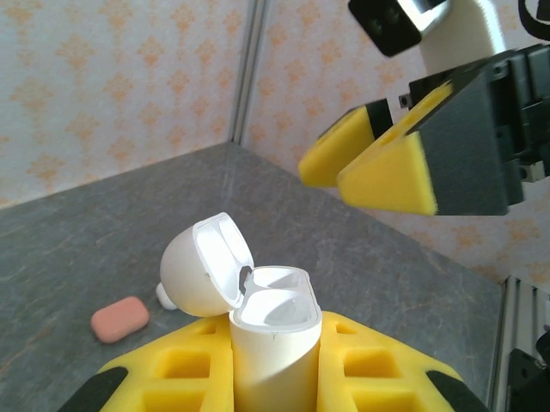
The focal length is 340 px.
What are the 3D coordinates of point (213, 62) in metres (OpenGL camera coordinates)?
(-0.131, 0.331, -0.771)

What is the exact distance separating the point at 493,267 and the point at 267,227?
0.475 meters

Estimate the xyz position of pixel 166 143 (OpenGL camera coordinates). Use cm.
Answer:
(-23.9, 14.5, -77.3)

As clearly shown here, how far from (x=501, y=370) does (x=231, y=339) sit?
558 mm

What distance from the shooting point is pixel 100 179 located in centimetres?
64.0

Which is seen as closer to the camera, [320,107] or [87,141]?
[87,141]

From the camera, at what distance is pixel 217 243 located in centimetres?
8.3

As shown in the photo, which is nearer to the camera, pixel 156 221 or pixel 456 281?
pixel 156 221

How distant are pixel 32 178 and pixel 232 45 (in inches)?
20.03

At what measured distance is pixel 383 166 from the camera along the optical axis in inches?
5.34

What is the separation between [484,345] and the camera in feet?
1.657

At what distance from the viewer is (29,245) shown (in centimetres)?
47.6

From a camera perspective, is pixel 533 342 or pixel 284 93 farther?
pixel 284 93

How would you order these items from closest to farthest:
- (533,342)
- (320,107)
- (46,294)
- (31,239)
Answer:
(46,294) < (31,239) < (533,342) < (320,107)

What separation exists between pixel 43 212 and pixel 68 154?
0.120 meters

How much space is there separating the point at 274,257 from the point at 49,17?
0.490 m

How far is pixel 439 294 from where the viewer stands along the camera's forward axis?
578mm

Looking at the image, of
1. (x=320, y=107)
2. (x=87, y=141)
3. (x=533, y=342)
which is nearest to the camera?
(x=533, y=342)

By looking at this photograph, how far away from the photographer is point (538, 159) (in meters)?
0.154

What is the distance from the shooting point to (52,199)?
0.567 metres

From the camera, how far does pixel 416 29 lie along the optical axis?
169mm

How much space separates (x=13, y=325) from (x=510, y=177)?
480mm

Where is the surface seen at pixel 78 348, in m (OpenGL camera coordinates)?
(-0.214, -0.158, -0.373)
